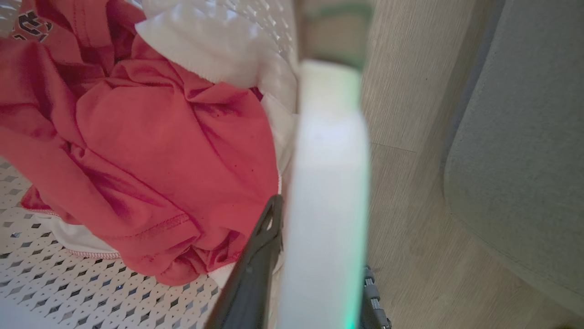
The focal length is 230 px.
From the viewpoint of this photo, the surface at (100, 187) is 7.2in away.
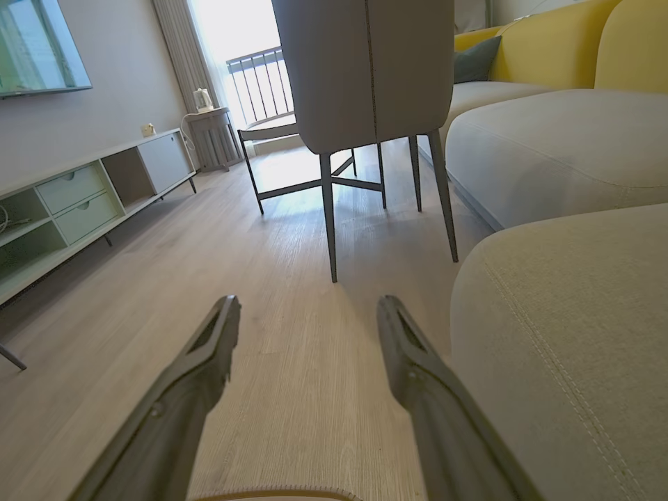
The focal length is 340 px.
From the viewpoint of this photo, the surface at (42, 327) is 50.5in away.
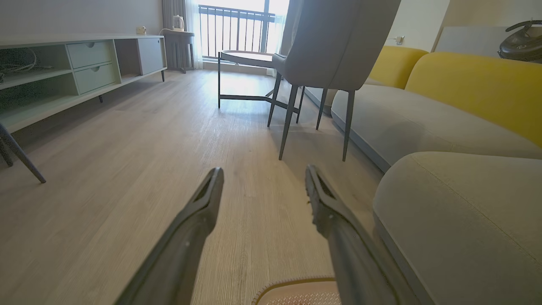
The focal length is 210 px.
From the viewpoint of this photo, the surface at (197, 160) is 43.0in away.
